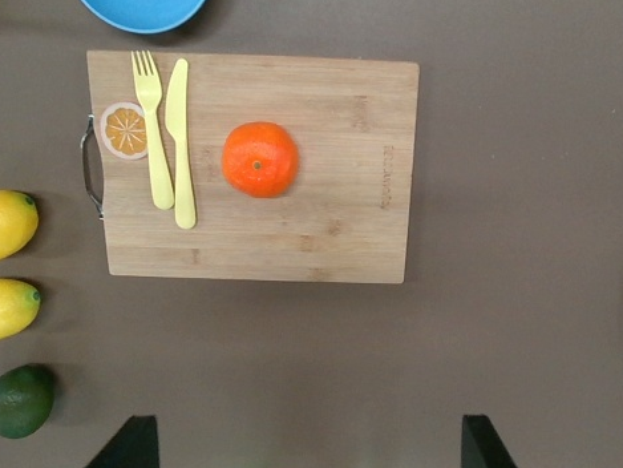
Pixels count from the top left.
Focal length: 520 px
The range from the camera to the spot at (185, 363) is 0.631 m.
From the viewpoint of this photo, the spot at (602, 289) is 0.583 m away.
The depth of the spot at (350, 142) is 0.533 m.
